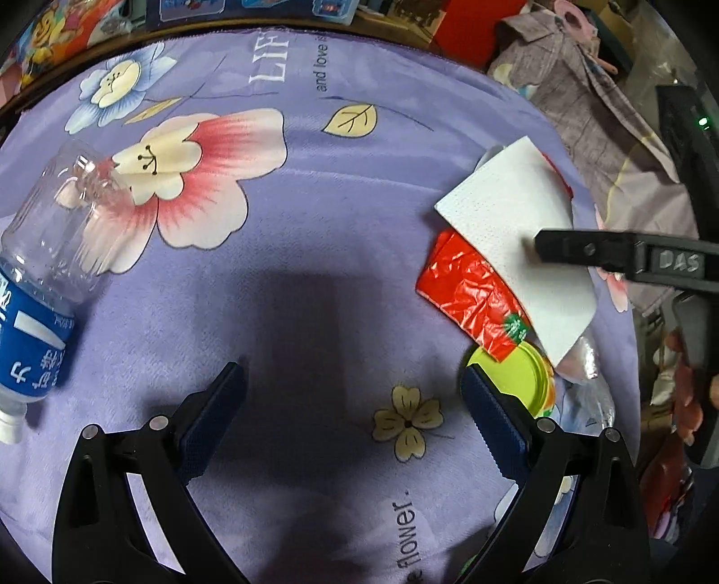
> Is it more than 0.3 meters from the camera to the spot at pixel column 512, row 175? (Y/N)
N
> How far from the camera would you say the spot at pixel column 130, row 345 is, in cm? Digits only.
10.0
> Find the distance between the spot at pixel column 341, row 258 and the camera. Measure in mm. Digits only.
152
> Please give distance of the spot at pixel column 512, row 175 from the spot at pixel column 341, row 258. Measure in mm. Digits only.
131
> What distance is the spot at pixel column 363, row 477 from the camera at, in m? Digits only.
0.109
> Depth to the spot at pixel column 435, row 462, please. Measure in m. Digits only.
0.121
